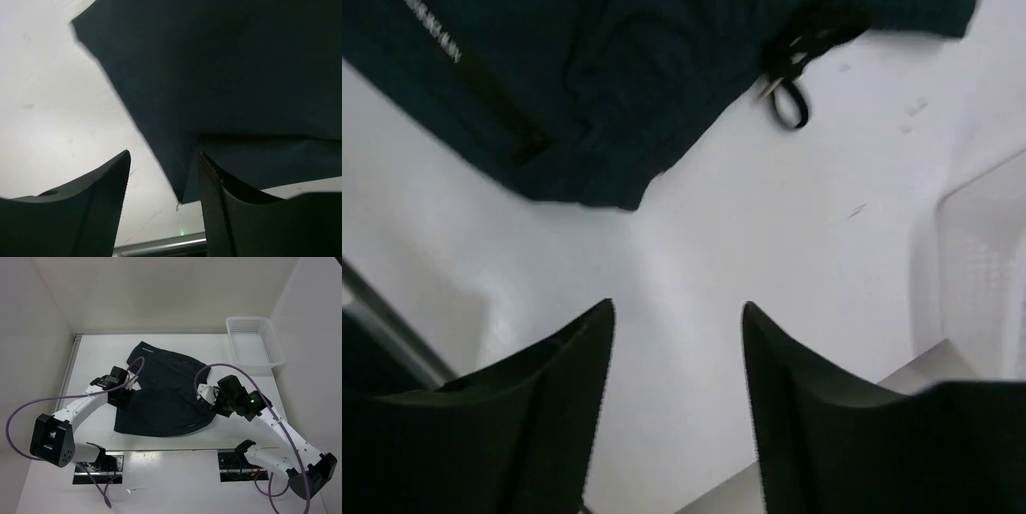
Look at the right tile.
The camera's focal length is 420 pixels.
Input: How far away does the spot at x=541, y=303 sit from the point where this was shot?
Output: 11.3 inches
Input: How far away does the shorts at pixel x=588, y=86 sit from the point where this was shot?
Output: 8.9 inches
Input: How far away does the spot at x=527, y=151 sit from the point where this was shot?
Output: 8.7 inches
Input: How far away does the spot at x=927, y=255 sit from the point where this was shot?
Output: 16.4 inches
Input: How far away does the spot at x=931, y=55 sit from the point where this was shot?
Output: 12.5 inches
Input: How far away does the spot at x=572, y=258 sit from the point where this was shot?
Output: 11.1 inches
